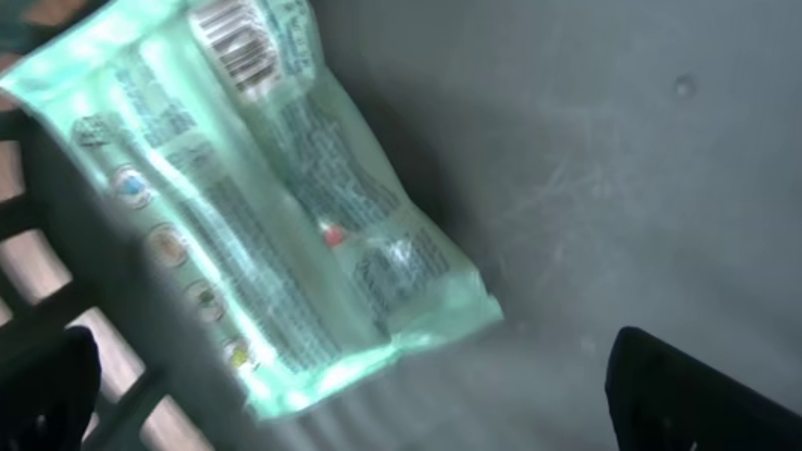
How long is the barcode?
approx. 25 mm
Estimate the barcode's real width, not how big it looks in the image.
approx. 15 mm
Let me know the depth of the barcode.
approx. 119 mm
